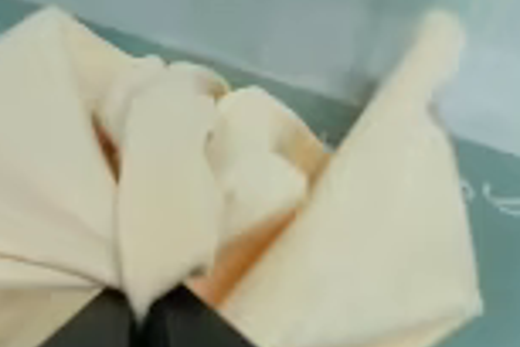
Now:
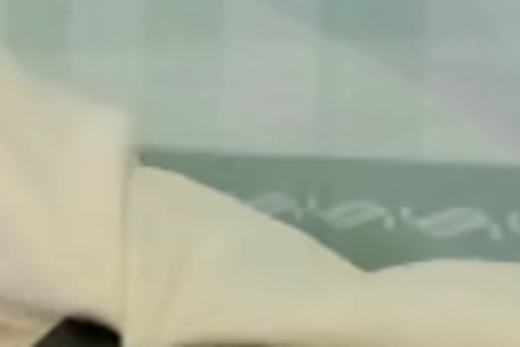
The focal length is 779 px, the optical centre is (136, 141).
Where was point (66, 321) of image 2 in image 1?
on the gripper
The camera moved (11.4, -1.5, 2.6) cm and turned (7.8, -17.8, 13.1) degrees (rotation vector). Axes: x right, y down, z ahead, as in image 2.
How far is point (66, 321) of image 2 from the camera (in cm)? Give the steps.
In image 1: it moves with the camera, so can't triangulate
Depth ≈ 15.9 cm
